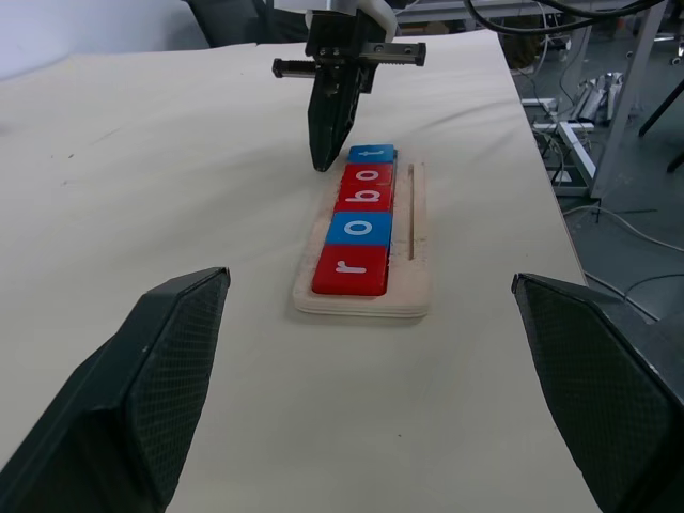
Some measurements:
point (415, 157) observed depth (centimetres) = 28.8
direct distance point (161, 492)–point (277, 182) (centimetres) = 23.2
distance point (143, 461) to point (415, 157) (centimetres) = 26.1
